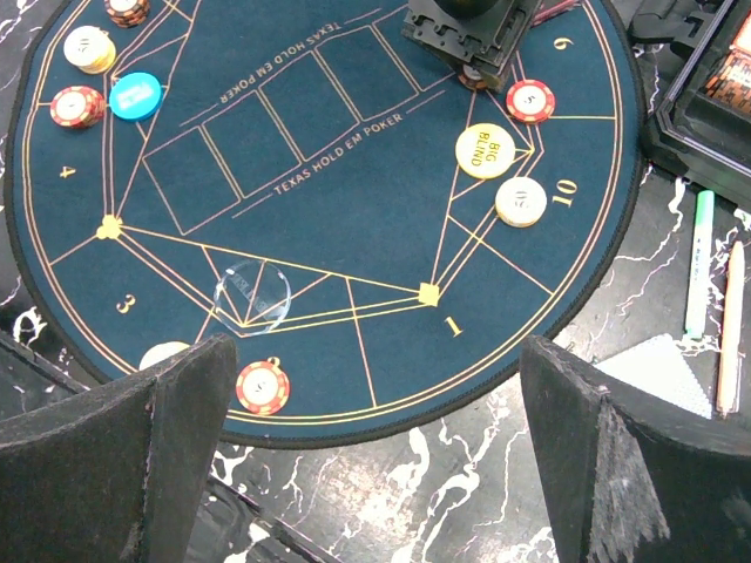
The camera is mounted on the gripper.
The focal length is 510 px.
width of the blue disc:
5.1 centimetres
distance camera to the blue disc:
47.3 centimetres
